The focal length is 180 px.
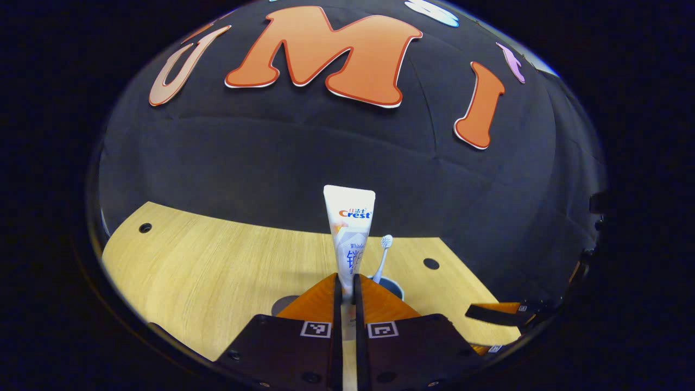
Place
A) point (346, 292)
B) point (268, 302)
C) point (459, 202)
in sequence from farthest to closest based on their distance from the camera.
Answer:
1. point (459, 202)
2. point (268, 302)
3. point (346, 292)

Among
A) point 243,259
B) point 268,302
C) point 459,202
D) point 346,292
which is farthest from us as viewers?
point 459,202

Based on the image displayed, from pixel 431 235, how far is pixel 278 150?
59.0 cm

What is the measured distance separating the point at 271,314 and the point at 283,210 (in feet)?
0.945

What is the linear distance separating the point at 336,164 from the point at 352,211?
0.271 metres

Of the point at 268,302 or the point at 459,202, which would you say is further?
the point at 459,202

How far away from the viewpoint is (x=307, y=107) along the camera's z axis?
11.37 inches

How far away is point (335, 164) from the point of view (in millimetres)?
373

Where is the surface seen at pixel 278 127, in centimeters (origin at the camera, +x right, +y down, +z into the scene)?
(-13.7, -16.1, 30.4)

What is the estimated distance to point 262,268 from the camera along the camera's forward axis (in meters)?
0.334

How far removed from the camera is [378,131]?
0.338 meters

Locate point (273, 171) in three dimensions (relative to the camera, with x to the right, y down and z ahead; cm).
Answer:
(-16.4, -6.8, 36.0)

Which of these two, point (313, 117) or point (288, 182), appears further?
point (288, 182)

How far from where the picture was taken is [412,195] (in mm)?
453

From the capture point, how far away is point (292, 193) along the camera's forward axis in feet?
1.316

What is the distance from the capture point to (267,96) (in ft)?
0.849

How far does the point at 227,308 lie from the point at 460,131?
69.0cm

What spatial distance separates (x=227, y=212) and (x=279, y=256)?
0.678ft

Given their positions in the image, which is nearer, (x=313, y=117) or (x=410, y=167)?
(x=313, y=117)

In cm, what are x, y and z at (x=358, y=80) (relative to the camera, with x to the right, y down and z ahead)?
(2.3, -25.9, 26.3)

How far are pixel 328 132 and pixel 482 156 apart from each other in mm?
470

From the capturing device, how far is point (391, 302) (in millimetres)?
92

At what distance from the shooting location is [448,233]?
592 millimetres
